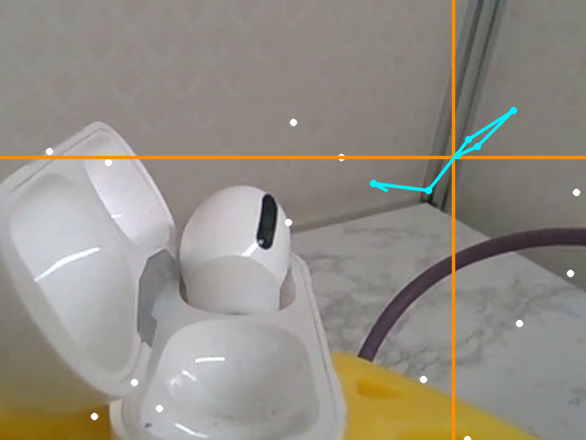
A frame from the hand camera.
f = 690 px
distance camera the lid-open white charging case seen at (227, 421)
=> 7 cm
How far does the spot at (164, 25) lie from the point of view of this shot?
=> 64 cm
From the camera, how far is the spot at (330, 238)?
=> 84 cm
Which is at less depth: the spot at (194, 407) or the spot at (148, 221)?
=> the spot at (194, 407)
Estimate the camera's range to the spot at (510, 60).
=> 93 cm
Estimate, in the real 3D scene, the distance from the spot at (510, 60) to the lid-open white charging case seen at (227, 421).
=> 94 cm
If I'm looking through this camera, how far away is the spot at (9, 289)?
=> 6 cm
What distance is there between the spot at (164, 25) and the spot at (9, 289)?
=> 61 cm
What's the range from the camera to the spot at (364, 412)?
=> 8 cm
